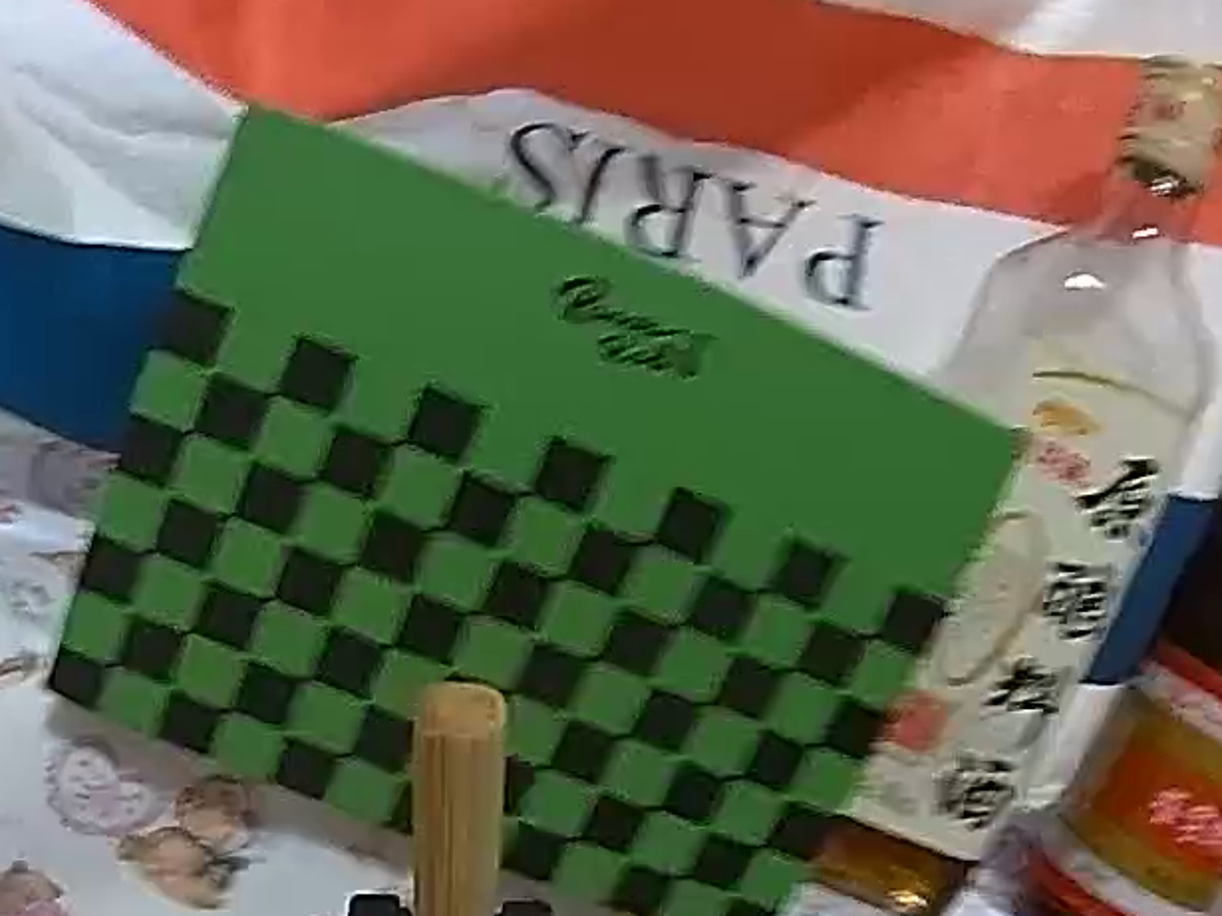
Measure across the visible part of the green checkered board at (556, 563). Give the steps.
Real size ≈ 17.2 cm
Endpoints: (134, 387), (892, 703)
Size in pixels = sqrt((892 - 134)^2 + (703 - 387)^2) = 821 px
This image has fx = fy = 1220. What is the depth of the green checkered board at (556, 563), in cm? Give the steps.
Distance = focal length * real size / size in pixels = 1220 * 17.2 / 821 = 25.6 cm
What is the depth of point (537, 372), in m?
0.232
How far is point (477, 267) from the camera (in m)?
0.226
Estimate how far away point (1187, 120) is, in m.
0.268
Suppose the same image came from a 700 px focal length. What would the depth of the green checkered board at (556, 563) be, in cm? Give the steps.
Distance = focal length * real size / size in pixels = 700 * 17.2 / 821 = 14.7 cm
